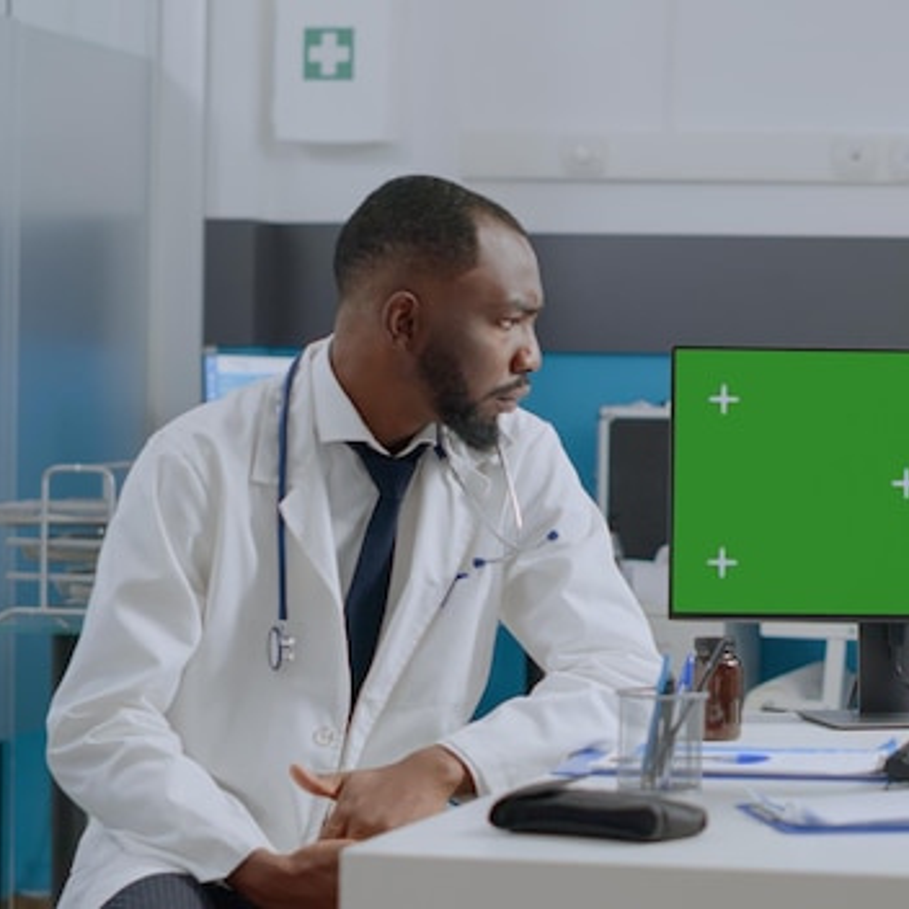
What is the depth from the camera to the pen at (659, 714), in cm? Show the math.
Edges: (670, 657), (646, 789)
True span parallel to the image plane: about 11.6 cm
Span in pixels = sqrt((670 - 646)^2 + (789 - 657)^2) = 134 px
Focal length: about 2330 px
Depth = focal length * true span / span in pixels = 2330 * 11.6 / 134 = 201.7 cm
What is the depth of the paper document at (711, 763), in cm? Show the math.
Edges: (561, 763), (884, 761)
True span parallel to the image plane: about 30.9 cm
Span in pixels = sqrt((884 - 561)^2 + (763 - 761)^2) = 323 px
Depth = focal length * true span / span in pixels = 2330 * 30.9 / 323 = 222.9 cm
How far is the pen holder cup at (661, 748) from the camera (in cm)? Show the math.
Edges: (653, 690), (653, 793)
True span parallel to the image plane: about 9.0 cm
Span in pixels = 793 - 690 = 103 px
Depth = focal length * true span / span in pixels = 2330 * 9.0 / 103 = 203.6 cm
